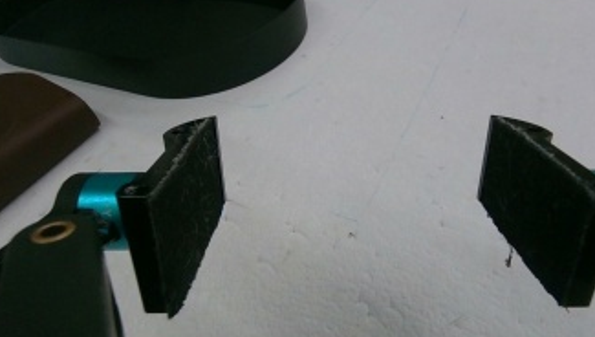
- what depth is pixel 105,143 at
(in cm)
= 24.3
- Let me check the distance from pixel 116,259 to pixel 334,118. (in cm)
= 13.0
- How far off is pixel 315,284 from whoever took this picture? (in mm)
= 158
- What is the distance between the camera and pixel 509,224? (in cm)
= 9.3
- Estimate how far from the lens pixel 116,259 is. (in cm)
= 18.4
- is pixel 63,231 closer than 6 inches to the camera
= Yes
